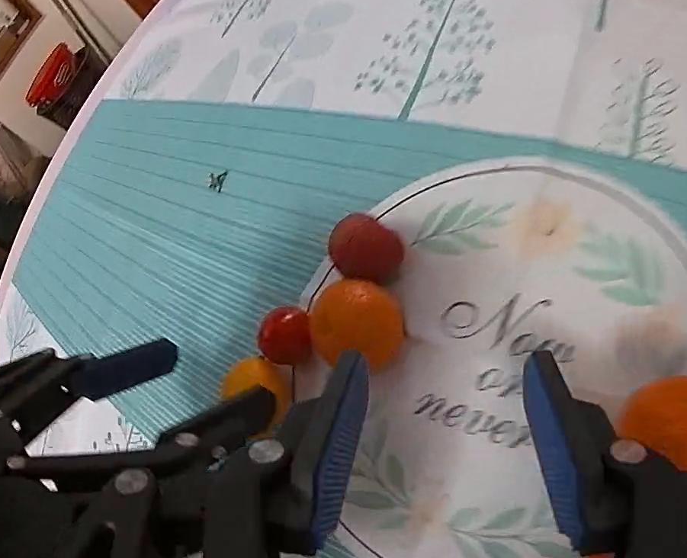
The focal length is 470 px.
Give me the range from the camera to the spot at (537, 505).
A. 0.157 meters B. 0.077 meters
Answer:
A
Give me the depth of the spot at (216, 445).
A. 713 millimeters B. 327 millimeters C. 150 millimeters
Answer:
C
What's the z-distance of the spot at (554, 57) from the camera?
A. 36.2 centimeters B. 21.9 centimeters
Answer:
B
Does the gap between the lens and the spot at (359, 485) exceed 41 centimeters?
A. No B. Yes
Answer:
A
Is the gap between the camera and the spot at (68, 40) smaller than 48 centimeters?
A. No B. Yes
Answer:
A
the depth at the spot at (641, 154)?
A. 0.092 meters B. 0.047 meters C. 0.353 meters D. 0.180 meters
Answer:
D
